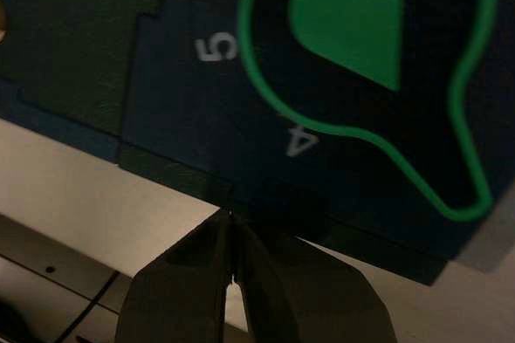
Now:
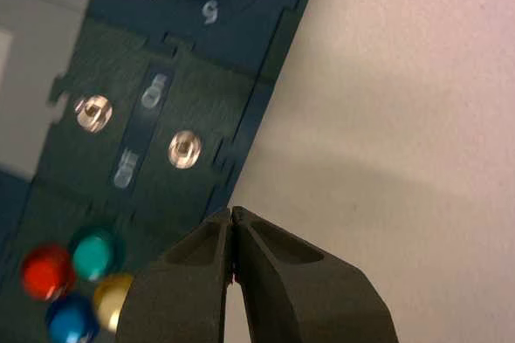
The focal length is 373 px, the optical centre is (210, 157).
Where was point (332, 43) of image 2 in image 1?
out of view
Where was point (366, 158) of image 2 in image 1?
out of view
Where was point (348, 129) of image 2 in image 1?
out of view
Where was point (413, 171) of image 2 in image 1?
out of view
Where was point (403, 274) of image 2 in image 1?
out of view
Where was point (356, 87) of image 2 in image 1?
out of view
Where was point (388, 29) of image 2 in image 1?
out of view
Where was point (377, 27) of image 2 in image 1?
out of view
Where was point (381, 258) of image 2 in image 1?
out of view
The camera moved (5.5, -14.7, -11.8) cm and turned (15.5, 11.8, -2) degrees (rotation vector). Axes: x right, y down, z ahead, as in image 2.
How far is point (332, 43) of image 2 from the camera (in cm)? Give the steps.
Match in image 1: out of view, so can't triangulate
Estimated depth ≈ 23.0 cm
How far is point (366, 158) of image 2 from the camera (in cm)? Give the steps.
Match in image 1: out of view, so can't triangulate
Estimated depth ≈ 23.4 cm
